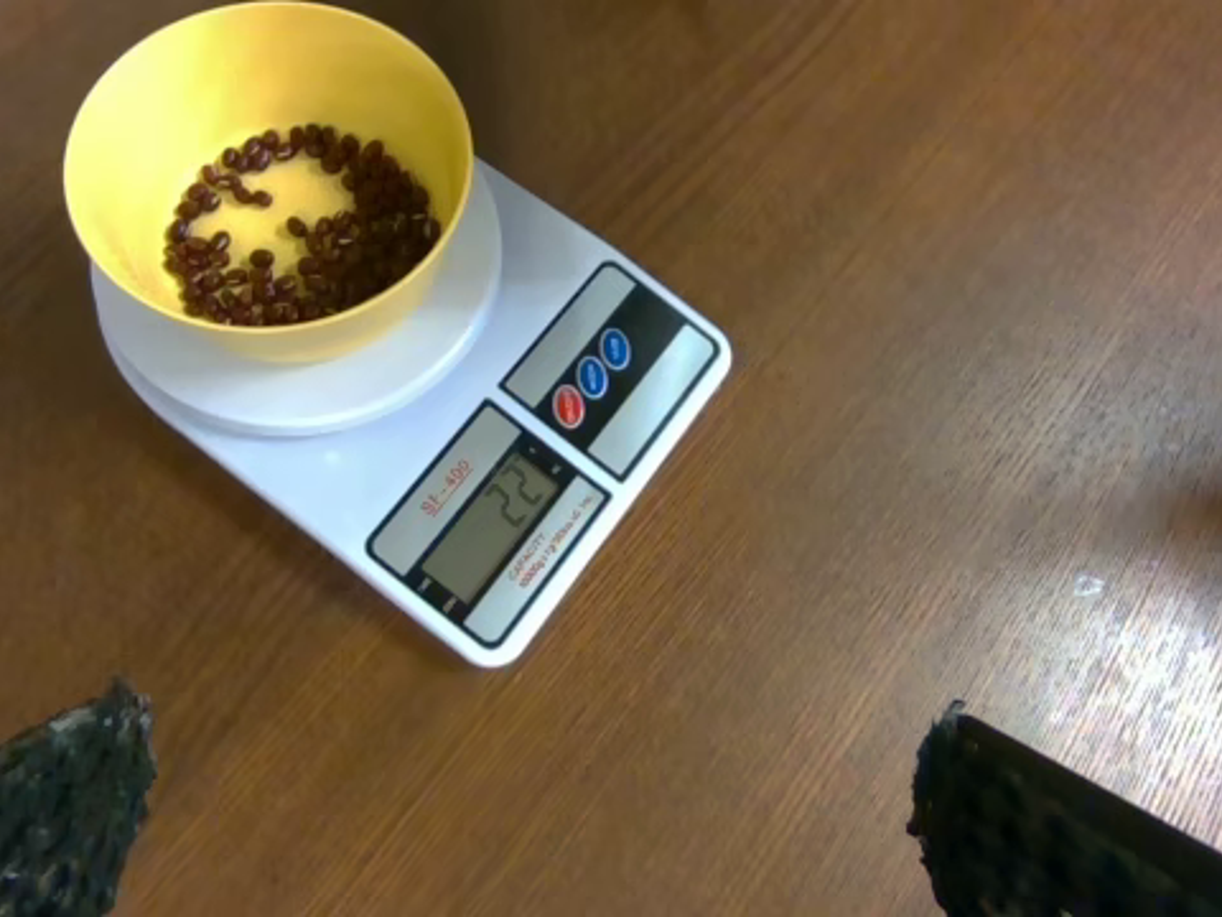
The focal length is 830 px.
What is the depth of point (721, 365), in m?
0.311
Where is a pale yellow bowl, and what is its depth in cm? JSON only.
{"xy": [253, 67], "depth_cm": 27.8}
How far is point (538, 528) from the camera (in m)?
0.284
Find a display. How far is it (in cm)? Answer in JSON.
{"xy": [474, 548], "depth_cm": 27.9}
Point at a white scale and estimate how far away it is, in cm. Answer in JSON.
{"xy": [456, 449], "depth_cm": 28.6}
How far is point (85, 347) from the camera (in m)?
0.315
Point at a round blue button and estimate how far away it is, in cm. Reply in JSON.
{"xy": [614, 345], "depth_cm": 30.6}
